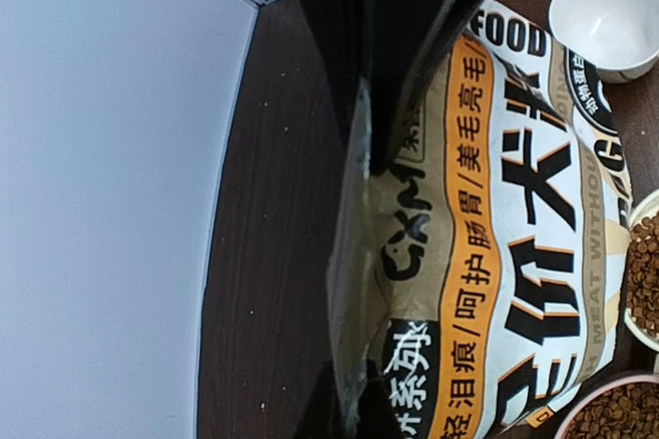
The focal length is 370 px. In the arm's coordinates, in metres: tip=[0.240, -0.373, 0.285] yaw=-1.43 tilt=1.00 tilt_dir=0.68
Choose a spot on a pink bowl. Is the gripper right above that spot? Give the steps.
Pink bowl: at (630, 378)
Spot straight below the gripper: (532, 333)
Gap right in the picture ~ 0.083 m
Gap up in the picture ~ -0.041 m
Picture right, in the arm's axes = (cos(yaw), sin(yaw)) = (cos(-1.43), sin(-1.43)) = (0.140, -0.990)
Picture up, in the arm's axes = (-sin(yaw), cos(yaw)) = (0.990, 0.140)
Move = gap right * picture right + gap up * picture up = 0.083 * (0.140, -0.990) + (-0.041) * (0.990, 0.140) = (-0.029, -0.088) m
New position = tip + move = (0.240, -0.373) + (-0.029, -0.088) = (0.211, -0.461) m
Distance to move = sqrt((-0.029)**2 + (-0.088)**2) = 0.093 m
Lined up (within 0.02 m)? 0.093 >= 0.02, so no
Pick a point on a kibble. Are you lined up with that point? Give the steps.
Kibble: at (632, 410)
Spot straight below the gripper: (532, 333)
Gap right in the picture ~ 0.086 m
Gap up in the picture ~ -0.069 m
Picture right, in the arm's axes = (cos(yaw), sin(yaw)) = (cos(-1.43), sin(-1.43)) = (0.140, -0.990)
Picture up, in the arm's axes = (-sin(yaw), cos(yaw)) = (0.990, 0.140)
Move = gap right * picture right + gap up * picture up = 0.086 * (0.140, -0.990) + (-0.069) * (0.990, 0.140) = (-0.056, -0.095) m
New position = tip + move = (0.240, -0.373) + (-0.056, -0.095) = (0.184, -0.468) m
Distance to move = sqrt((-0.056)**2 + (-0.095)**2) = 0.110 m
Lined up (within 0.02 m)? 0.110 >= 0.02, so no
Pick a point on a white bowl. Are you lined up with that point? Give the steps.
White bowl: at (608, 13)
Spot straight below the gripper: (532, 333)
Gap right in the picture ~ 0.144 m
Gap up in the picture ~ 0.280 m
Picture right, in the arm's axes = (cos(yaw), sin(yaw)) = (cos(-1.43), sin(-1.43)) = (0.140, -0.990)
Picture up, in the arm's axes = (-sin(yaw), cos(yaw)) = (0.990, 0.140)
Move = gap right * picture right + gap up * picture up = 0.144 * (0.140, -0.990) + 0.280 * (0.990, 0.140) = (0.297, -0.103) m
New position = tip + move = (0.240, -0.373) + (0.297, -0.103) = (0.537, -0.476) m
Distance to move = sqrt(0.297**2 + (-0.103)**2) = 0.314 m
Lined up (within 0.02 m)? 0.314 >= 0.02, so no
